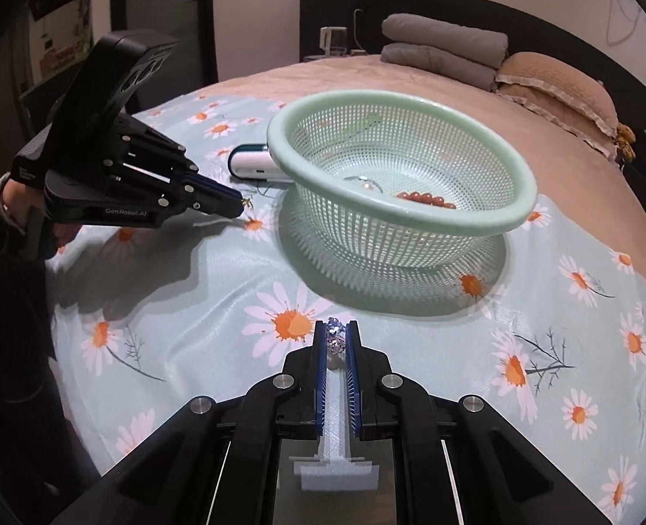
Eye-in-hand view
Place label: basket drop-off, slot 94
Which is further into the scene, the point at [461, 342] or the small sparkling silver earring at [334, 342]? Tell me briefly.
The point at [461, 342] is the farther one.
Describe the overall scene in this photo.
A pale green perforated basket sits on a light blue cloth printed with white and orange daisies. Black gripper jaws at the bottom hold a small sparkling item, and a hand at the left holds another black gripper device. Folded grey fabric and a beige cushion lie in the background.
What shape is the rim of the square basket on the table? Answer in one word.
Round
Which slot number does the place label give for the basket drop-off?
Slot 94
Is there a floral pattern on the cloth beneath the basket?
Yes, it has flowers.
